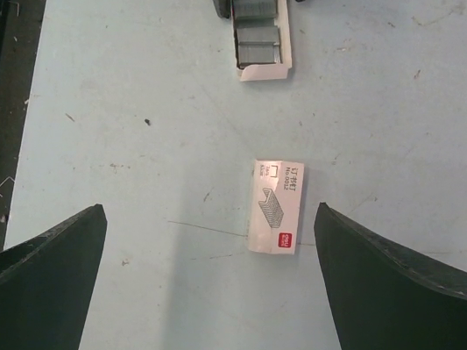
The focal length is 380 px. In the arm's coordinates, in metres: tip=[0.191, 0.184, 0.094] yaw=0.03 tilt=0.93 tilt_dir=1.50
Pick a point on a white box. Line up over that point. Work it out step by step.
White box: pixel (278, 175)
Spot straight below the gripper: (191, 203)
Offset right in the image ≈ 0.049 m
Offset up in the image ≈ 0.017 m
Image right, in the arm's axes = (cos(yaw), sin(yaw)) = (cos(0.03), sin(0.03)) = (1.000, 0.030)
Image up, in the arm's axes = (-sin(yaw), cos(yaw)) = (-0.030, 1.000)
Move = offset right × image right + offset up × image up = 0.049 × (1.000, 0.030) + 0.017 × (-0.030, 1.000) = (0.048, 0.018) m
Goal = tip + move = (0.191, 0.184) + (0.048, 0.018) = (0.239, 0.202) m
Distance to move = √(0.048² + 0.018²) = 0.051 m
Already lined up (within 0.02 m)? 0.051 ≥ 0.02, so no
